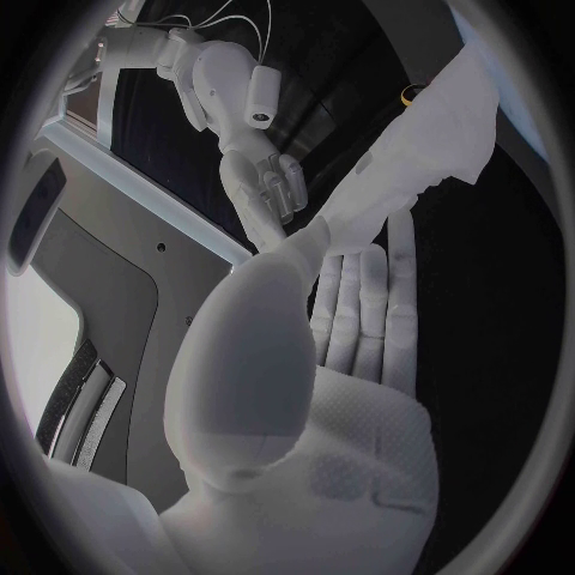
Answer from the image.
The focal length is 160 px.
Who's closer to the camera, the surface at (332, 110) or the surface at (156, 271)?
surface at (332, 110)
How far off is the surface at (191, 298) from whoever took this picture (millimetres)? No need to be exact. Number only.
1155
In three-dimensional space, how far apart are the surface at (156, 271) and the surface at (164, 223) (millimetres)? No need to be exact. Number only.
343
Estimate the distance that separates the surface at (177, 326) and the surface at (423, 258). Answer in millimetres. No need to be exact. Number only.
1486
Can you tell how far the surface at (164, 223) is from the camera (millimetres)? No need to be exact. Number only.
1087
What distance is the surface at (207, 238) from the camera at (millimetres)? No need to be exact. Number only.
1312
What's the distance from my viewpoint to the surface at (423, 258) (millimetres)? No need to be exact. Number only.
477
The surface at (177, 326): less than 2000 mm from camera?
yes
